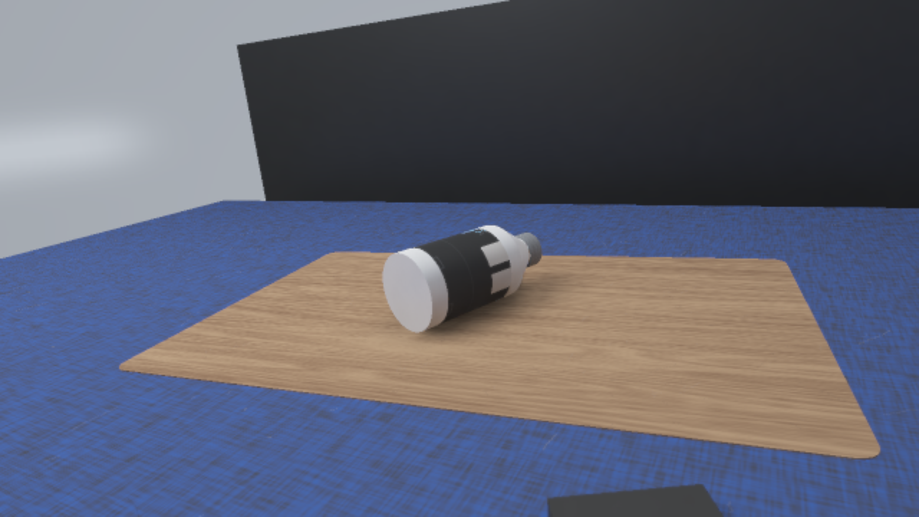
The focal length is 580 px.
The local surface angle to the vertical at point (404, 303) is 0°.
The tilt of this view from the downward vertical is 73°.
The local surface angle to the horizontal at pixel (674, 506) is 0°.
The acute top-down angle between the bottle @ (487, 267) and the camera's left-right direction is 41°.
